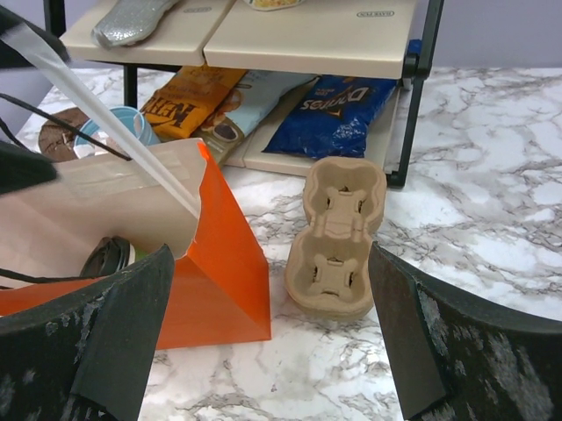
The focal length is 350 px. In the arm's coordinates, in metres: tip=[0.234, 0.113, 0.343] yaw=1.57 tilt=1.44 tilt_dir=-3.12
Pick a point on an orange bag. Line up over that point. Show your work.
Orange bag: pixel (54, 224)
Going straight down, the gripper lands at: (326, 369)
Offset right in the picture ≈ -0.272 m
Offset up in the picture ≈ 0.129 m
Picture right, in the arm's axes = (cos(yaw), sin(yaw)) = (cos(1.57), sin(1.57)) = (0.001, 1.000)
Picture up, in the arm's axes = (-sin(yaw), cos(yaw)) = (-1.000, 0.001)
Move = offset right * picture right + offset up * picture up = -0.272 * (0.001, 1.000) + 0.129 * (-1.000, 0.001) = (-0.129, -0.272) m
Goal = tip + move = (0.234, 0.113) + (-0.129, -0.272) = (0.105, -0.159) m
Distance to move = sqrt((-0.129)^2 + (-0.272)^2) = 0.301 m
Lined up before the move (within 0.02 m)? 0.301 >= 0.02, so no
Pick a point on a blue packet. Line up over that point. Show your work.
Blue packet: pixel (330, 120)
Going straight down, the gripper lands at: (326, 369)
Offset right in the picture ≈ 0.039 m
Offset up in the picture ≈ 0.320 m
Picture right, in the arm's axes = (cos(yaw), sin(yaw)) = (cos(1.57), sin(1.57)) = (0.001, 1.000)
Picture up, in the arm's axes = (-sin(yaw), cos(yaw)) = (-1.000, 0.001)
Move = offset right * picture right + offset up * picture up = 0.039 * (0.001, 1.000) + 0.320 * (-1.000, 0.001) = (-0.320, 0.039) m
Goal = tip + move = (0.234, 0.113) + (-0.320, 0.039) = (-0.086, 0.152) m
Distance to move = sqrt((-0.320)^2 + 0.039^2) = 0.322 m
Lined up before the move (within 0.02 m)? 0.322 >= 0.02, so no
